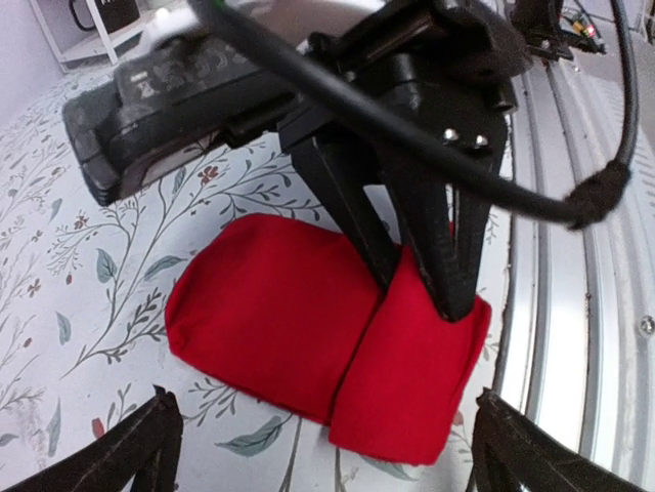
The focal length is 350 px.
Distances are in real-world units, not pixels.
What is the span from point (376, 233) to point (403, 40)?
69mm

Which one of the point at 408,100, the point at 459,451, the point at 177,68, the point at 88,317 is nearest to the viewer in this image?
the point at 177,68

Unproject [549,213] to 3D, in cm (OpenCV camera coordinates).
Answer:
(3.9, -0.5, 5.3)

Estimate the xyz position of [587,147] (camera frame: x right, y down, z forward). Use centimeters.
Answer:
(18.9, -6.7, 19.5)

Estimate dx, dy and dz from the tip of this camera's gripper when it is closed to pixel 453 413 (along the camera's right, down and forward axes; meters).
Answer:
(0.042, 0.005, 0.006)

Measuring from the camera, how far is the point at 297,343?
133mm

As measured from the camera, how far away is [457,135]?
0.100m

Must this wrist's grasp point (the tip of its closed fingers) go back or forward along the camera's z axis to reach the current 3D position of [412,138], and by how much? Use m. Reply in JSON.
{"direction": "back", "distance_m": 0.049}

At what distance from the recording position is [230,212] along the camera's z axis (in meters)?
0.193

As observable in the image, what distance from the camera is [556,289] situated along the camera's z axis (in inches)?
5.50

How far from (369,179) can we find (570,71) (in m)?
0.300

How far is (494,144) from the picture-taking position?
4.58 inches

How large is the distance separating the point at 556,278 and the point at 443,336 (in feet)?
0.263

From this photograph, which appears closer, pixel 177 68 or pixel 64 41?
pixel 177 68

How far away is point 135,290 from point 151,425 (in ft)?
0.358

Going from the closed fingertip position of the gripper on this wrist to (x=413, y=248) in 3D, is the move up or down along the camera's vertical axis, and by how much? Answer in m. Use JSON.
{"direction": "up", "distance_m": 0.049}

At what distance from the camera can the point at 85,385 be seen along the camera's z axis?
136 mm

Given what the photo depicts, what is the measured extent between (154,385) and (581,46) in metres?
0.534

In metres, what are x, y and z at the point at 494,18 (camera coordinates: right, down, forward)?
(0.052, -0.067, 0.082)

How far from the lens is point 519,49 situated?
0.092 metres

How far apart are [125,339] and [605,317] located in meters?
0.234

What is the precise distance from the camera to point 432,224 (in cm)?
10.2

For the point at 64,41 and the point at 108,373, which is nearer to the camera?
the point at 108,373

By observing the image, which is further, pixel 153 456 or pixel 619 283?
pixel 619 283

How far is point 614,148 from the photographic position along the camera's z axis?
191 mm

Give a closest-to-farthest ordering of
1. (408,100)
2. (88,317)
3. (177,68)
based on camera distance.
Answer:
(177,68) → (408,100) → (88,317)

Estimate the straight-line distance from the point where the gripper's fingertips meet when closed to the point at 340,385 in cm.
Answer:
3.0
